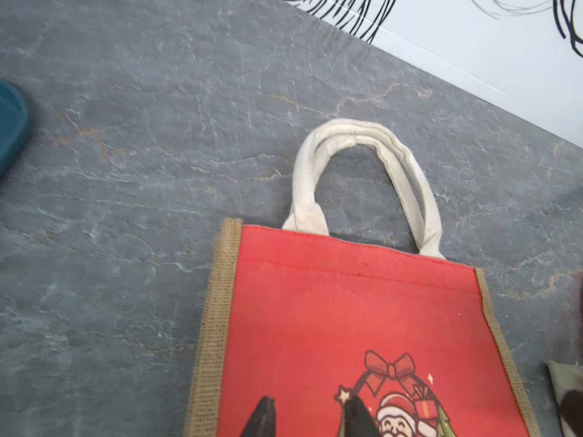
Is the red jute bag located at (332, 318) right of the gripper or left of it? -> Right.
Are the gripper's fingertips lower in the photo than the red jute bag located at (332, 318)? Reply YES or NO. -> YES.
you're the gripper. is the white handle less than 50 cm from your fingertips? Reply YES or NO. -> YES.
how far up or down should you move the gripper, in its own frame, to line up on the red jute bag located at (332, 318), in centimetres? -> 4.9 cm down.
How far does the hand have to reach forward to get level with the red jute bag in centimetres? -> 9.8 cm.
